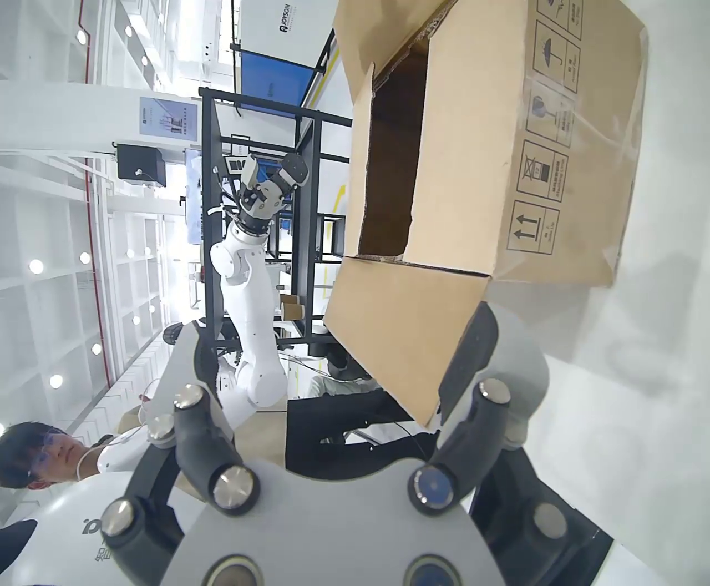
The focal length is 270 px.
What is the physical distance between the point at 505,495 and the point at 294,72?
338.9 cm

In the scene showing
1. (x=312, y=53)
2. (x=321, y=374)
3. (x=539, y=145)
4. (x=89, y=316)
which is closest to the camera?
(x=539, y=145)

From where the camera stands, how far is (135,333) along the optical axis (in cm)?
493.0

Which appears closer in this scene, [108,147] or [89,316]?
[108,147]

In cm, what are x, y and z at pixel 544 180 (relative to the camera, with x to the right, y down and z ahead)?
(14.0, -8.3, 18.6)

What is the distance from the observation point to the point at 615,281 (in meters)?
0.24

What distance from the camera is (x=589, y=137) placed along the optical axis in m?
0.19

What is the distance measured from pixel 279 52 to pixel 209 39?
2808mm

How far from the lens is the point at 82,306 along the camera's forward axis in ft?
13.18

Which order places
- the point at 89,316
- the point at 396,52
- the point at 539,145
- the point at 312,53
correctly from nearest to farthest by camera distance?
the point at 539,145, the point at 396,52, the point at 312,53, the point at 89,316

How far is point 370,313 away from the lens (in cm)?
31.3

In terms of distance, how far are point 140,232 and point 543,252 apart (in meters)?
6.02

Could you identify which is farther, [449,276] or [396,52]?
[396,52]

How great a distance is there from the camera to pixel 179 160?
3.40 m

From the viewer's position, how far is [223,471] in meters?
0.06

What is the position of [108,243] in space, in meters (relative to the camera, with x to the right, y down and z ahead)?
(-3.972, -0.850, 4.205)

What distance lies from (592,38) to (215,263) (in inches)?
24.61

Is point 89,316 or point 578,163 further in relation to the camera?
point 89,316

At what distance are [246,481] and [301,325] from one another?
107.8cm

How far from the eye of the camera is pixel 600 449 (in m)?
0.25

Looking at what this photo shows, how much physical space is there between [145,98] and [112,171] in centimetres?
183.9

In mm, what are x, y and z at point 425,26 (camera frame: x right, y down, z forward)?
(71, -255, 233)

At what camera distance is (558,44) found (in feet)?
0.54
